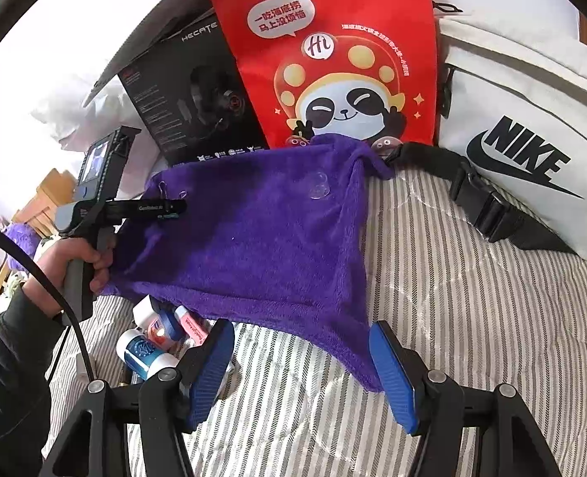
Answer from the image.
**Question:** How far into the scene is the spot at pixel x=196, y=355, counting from the camera? Roughly is fine. Reply in plain English.
**Answer:** 8 cm or so.

**Question:** What's the range from the camera to the spot at pixel x=340, y=94? Roughly is fine. Reply in plain English.
**Answer:** 26 cm from the camera.

**Question:** Could you estimate how far the spot at pixel x=229, y=69 is from the camera? Roughly is fine. Reply in plain English.
**Answer:** The camera is 28 cm from the spot at pixel x=229, y=69.

**Question:** Depth reading at the spot at pixel x=334, y=456? Roughly is fine. Reply in plain English.
**Answer:** The camera is 13 cm from the spot at pixel x=334, y=456.

**Question:** Depth of the spot at pixel x=230, y=180 from the viewer? Roughly is fine. Reply in plain English.
**Answer:** Close to 35 cm.

